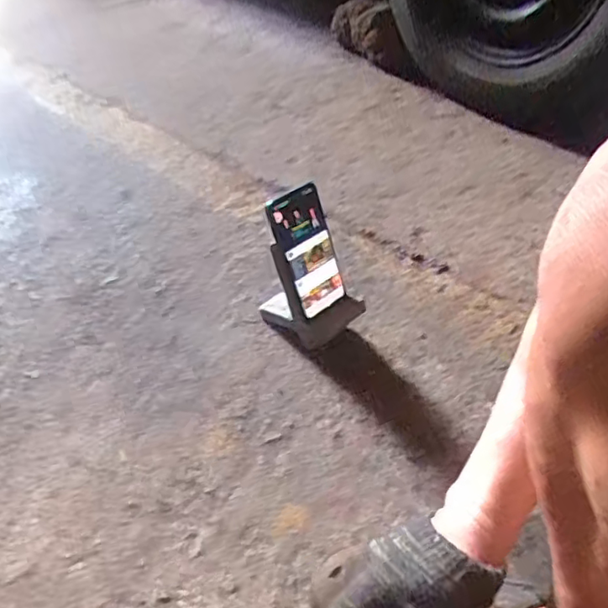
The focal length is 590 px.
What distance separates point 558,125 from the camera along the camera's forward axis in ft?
4.418

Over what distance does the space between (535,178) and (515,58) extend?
0.281 m

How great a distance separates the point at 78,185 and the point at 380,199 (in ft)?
1.867

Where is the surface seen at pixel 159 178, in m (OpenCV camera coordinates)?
(-0.272, -0.236, 1.129)

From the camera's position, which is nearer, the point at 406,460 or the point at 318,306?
the point at 406,460

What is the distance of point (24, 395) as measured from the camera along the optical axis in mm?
721

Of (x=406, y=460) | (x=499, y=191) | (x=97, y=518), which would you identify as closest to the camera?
(x=97, y=518)

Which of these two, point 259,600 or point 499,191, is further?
point 499,191

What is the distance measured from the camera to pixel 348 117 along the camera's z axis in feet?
4.613

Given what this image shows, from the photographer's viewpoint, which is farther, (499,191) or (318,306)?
(499,191)

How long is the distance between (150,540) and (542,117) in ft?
4.240

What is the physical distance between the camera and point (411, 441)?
690mm

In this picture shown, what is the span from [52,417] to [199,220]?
449 mm

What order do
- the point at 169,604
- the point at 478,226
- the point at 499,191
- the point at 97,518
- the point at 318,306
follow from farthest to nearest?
the point at 499,191, the point at 478,226, the point at 318,306, the point at 97,518, the point at 169,604

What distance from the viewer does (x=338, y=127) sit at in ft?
4.367

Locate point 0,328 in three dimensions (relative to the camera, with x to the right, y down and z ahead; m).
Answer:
(-0.406, 0.034, 0.800)

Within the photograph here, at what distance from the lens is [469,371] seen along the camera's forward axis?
2.605 feet

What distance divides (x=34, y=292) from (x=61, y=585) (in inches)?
17.37

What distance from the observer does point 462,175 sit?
1299 millimetres

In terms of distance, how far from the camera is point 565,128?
1.353 meters

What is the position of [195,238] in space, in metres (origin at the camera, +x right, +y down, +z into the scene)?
(-0.181, -0.108, 0.994)

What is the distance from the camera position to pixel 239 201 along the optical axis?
1091 millimetres

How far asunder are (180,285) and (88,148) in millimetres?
455
